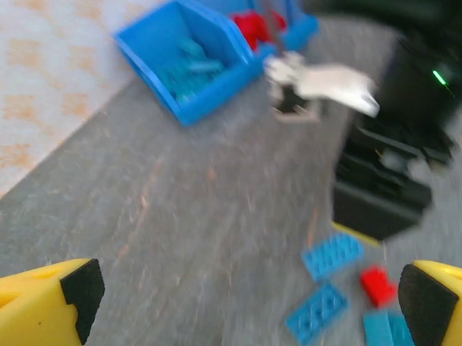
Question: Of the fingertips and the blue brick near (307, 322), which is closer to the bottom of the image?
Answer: the blue brick near (307, 322)

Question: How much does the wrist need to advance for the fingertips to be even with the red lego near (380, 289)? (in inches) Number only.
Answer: 5.7

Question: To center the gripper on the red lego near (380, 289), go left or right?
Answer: right

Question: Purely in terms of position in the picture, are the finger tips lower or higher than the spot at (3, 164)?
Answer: lower

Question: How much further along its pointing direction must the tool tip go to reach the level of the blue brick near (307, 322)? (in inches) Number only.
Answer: 5.3

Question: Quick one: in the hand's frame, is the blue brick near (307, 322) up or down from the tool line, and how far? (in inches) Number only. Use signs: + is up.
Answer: -8.2

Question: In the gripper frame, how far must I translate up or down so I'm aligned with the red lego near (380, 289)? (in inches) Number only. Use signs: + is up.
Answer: -6.7

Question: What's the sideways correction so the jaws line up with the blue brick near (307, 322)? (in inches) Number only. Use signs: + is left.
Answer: -2.2

